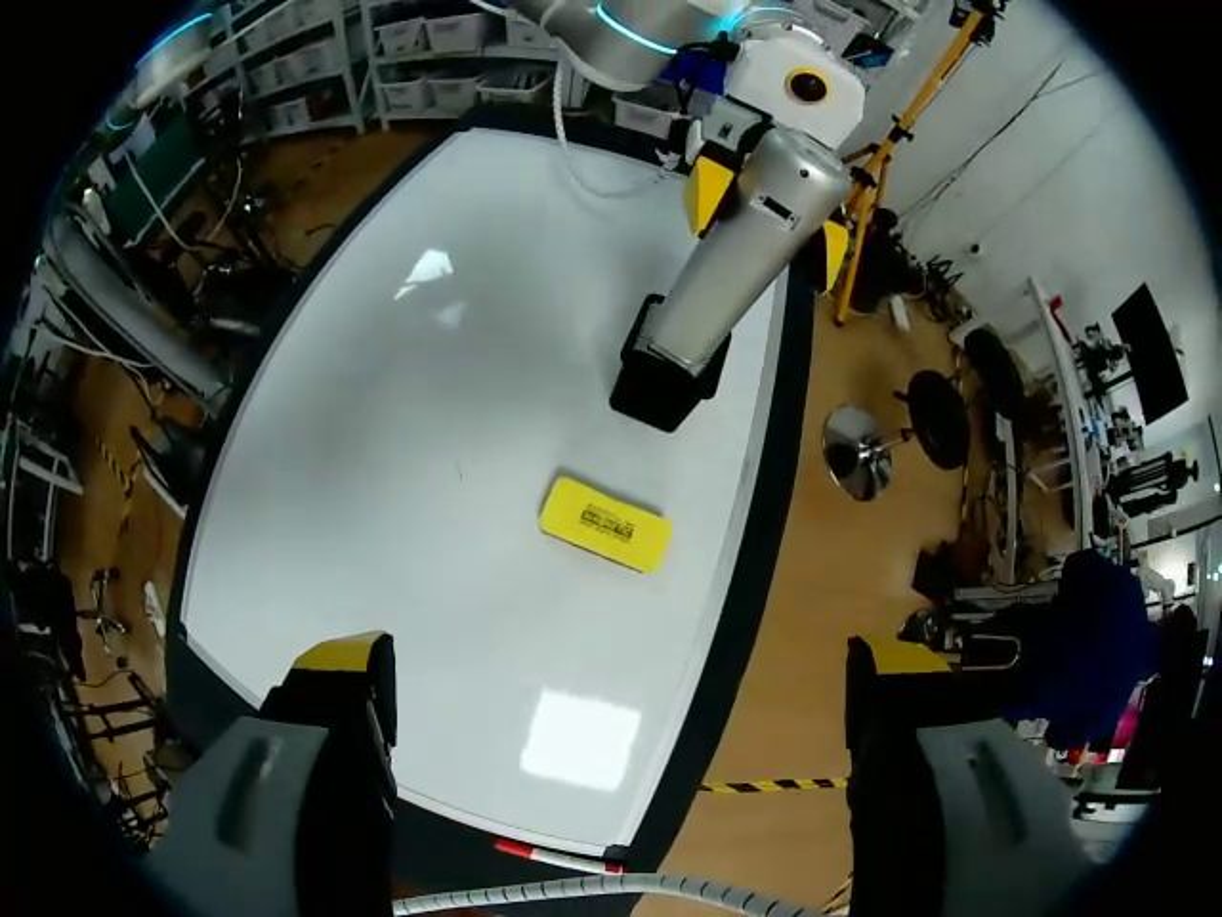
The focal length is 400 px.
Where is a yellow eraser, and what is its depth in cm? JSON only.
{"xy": [583, 516], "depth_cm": 33.3}
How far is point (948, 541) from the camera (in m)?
1.389
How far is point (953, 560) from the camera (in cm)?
132.9
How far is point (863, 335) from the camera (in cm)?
157.2
